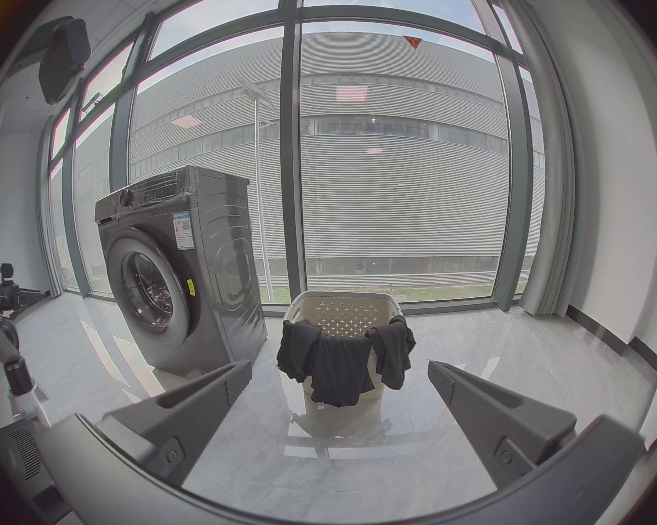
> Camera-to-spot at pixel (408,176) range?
99.3 centimetres
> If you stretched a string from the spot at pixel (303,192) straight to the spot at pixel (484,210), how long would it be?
116.6 centimetres
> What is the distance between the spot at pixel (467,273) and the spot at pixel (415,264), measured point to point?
42.4 centimetres
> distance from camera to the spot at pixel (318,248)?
114.5 centimetres
